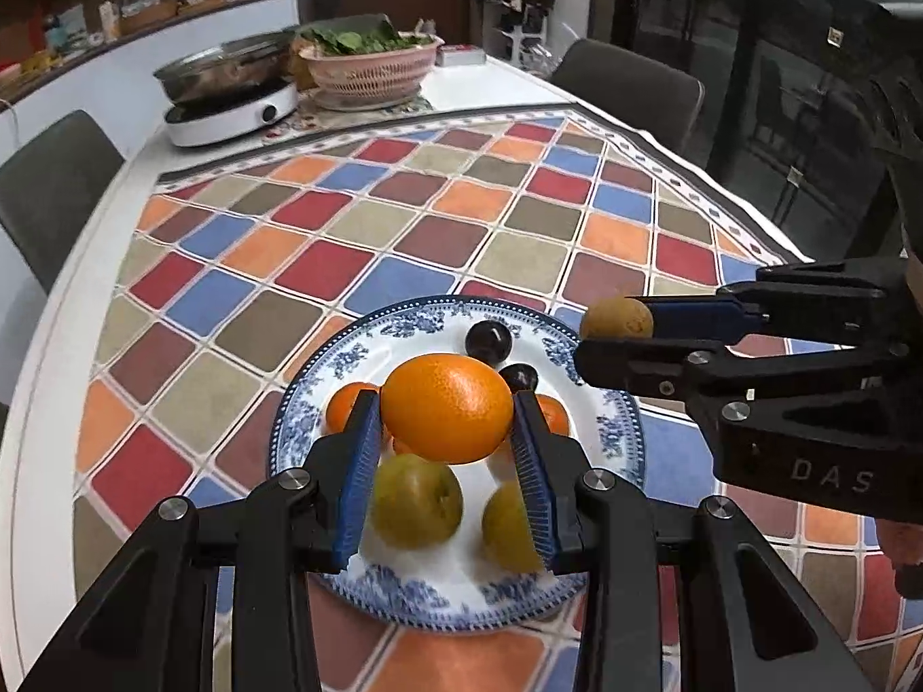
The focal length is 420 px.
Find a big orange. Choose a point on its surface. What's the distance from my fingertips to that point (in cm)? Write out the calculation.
Where the fingertips would meet: at (445, 405), depth ≈ 13.1 cm
Big orange: at (448, 405), depth ≈ 10.1 cm
Forward = object depth − fingertip depth = 10.1 − 13.1 = -3.0 cm
Right of the fingertips ≈ 0.1 cm
Down from the fingertips ≈ -0.8 cm
Straight-line distance = √(forward² + right² + down²) = √((-3.0)² + 0.1² + (-0.8)²) = 3.1 cm
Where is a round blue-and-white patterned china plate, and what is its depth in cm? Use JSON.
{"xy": [448, 587], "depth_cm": 16.8}
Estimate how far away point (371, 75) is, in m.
0.578
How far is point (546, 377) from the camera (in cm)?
26.3
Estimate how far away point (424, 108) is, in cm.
65.6
